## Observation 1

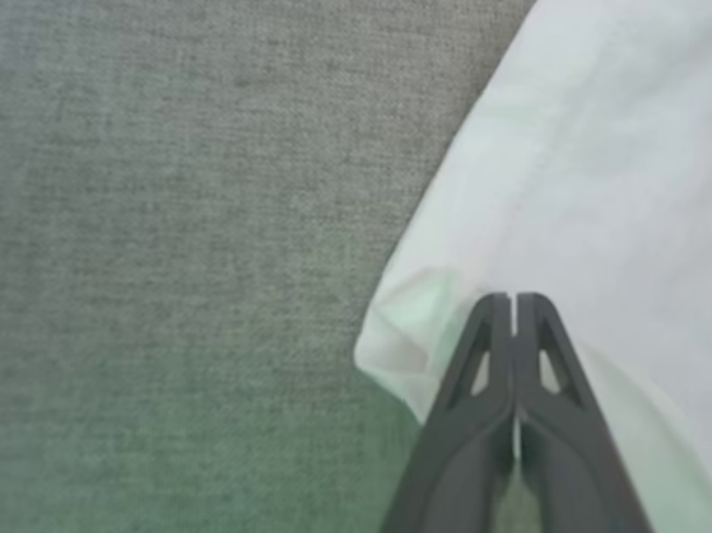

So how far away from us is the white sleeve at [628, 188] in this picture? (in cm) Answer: 11.7 centimeters.
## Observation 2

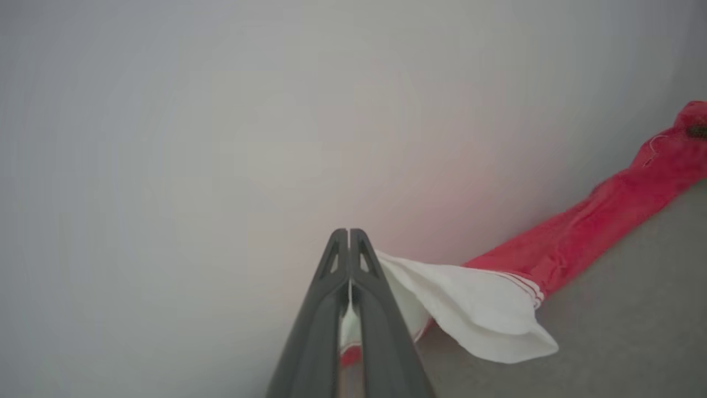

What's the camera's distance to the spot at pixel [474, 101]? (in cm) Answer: 24.6 centimeters.
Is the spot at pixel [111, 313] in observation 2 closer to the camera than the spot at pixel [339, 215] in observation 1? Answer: No.
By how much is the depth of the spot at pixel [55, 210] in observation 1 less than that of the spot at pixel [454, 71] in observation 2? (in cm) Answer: 10.8 centimeters.
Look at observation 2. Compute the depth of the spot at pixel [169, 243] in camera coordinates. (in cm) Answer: 21.8 centimeters.
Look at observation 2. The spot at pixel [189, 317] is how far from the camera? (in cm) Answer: 23.3 centimeters.
